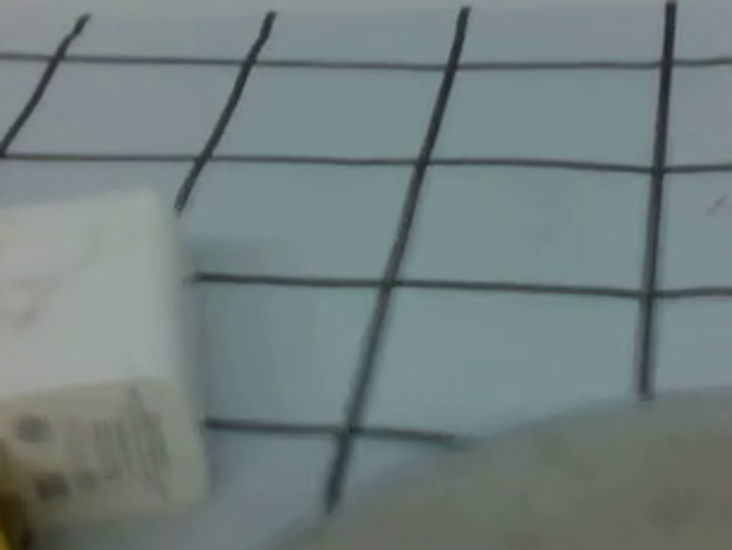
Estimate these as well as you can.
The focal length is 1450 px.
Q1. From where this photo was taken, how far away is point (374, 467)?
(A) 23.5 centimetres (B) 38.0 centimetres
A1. (A)

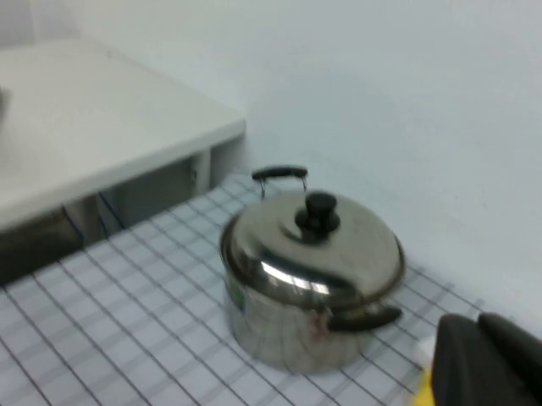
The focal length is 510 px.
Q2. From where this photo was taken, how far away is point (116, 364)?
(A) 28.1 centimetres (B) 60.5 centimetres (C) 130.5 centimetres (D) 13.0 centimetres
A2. (B)

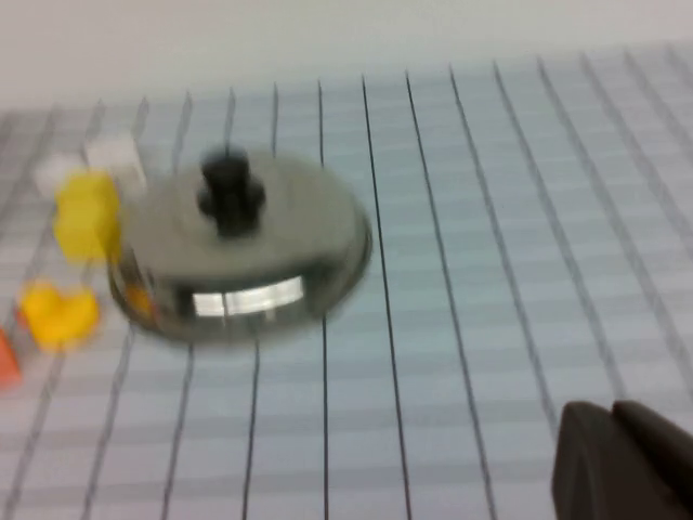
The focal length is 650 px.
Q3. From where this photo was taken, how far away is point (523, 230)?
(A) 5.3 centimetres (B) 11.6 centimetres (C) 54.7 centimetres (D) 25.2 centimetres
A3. (C)

